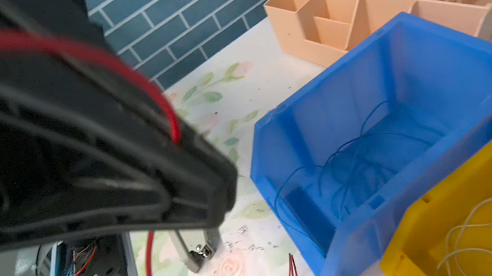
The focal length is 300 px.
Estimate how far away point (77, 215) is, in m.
0.08
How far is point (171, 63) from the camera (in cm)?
68.5
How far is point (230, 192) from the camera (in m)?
0.08
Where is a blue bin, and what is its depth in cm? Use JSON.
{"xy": [407, 106], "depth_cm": 39.3}
